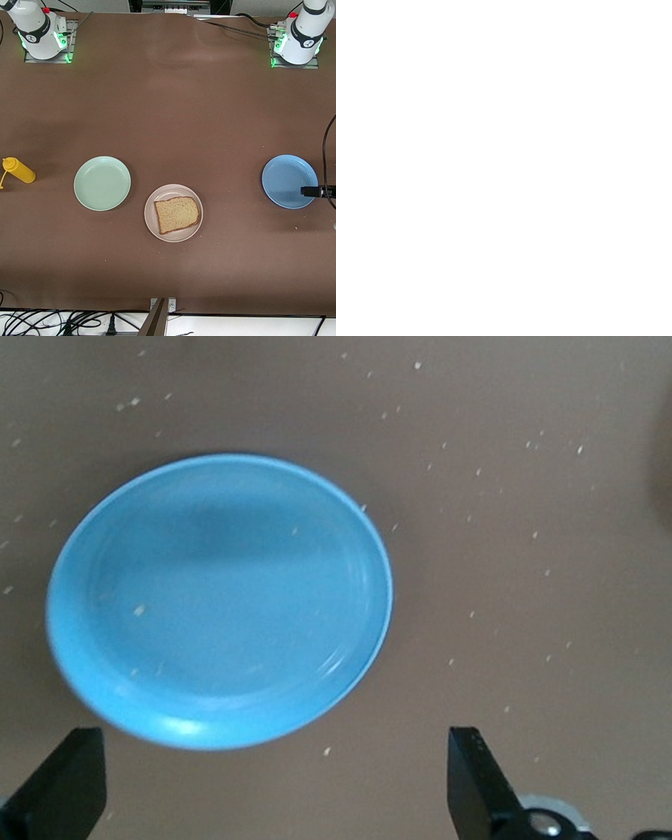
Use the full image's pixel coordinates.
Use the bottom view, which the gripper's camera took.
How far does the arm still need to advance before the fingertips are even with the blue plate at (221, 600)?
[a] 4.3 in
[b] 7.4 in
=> b
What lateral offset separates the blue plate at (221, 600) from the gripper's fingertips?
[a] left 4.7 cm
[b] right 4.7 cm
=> a
